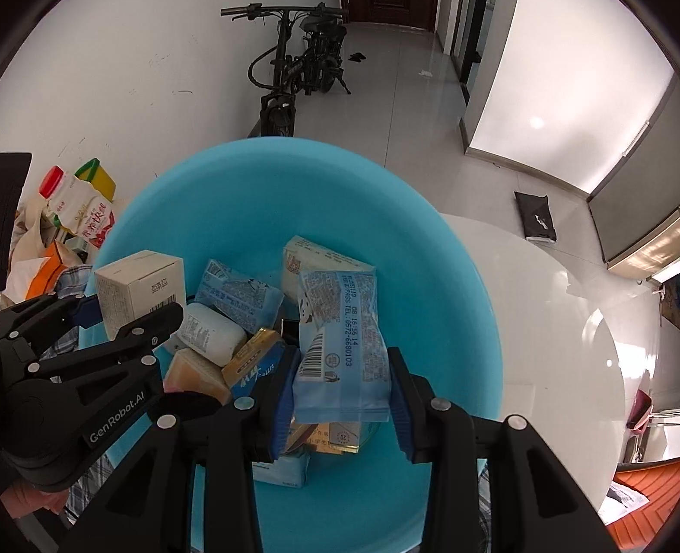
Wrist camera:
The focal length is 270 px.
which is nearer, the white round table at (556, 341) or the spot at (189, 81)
the white round table at (556, 341)
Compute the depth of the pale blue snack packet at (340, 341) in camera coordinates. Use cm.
10.6 cm
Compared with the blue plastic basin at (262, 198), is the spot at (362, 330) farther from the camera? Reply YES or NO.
NO
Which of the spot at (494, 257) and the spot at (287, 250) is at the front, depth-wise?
the spot at (287, 250)
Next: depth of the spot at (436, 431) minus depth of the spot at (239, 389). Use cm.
-10.1 cm
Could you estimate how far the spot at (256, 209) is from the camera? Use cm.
18.3 cm
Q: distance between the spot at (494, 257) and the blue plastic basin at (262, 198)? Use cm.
26.6 cm
